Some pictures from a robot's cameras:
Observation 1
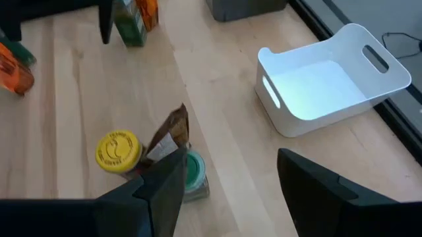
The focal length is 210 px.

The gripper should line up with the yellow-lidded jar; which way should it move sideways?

left

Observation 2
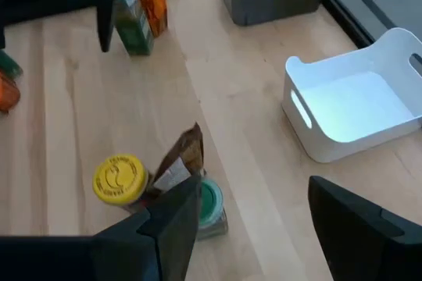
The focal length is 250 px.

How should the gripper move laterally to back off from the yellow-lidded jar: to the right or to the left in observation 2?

right

